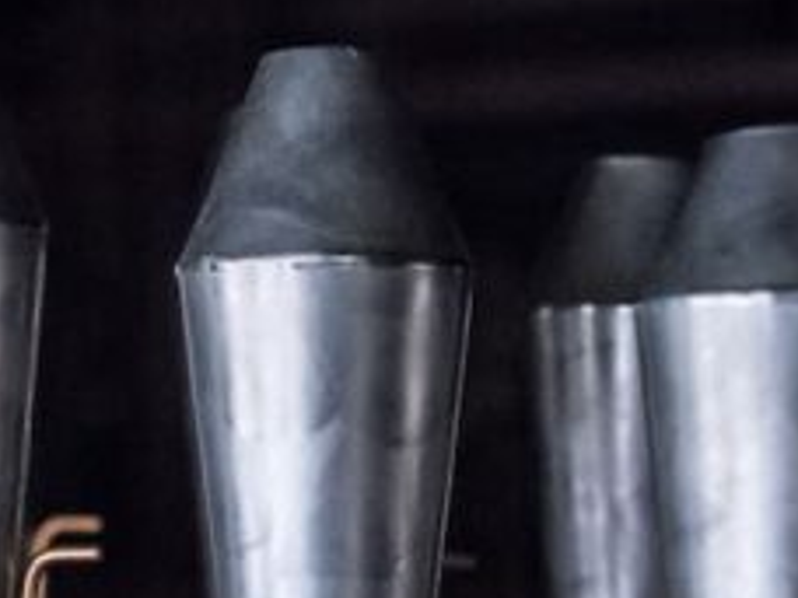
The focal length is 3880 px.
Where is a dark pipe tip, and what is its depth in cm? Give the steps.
Position in the image: (323, 169)
Opposite edges: (222, 145), (449, 208)
Size in pixels = √((449 − 222)² + (208 − 145)²) = 236 px
Actual size ≈ 3.0 cm
Depth = focal length × actual size / size in pixels = 3880 × 3.0 / 236 = 49.3 cm
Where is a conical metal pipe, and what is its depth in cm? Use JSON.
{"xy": [320, 515], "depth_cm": 49.3}
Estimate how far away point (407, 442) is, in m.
0.493
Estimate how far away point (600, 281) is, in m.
0.540
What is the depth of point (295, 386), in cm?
49.1
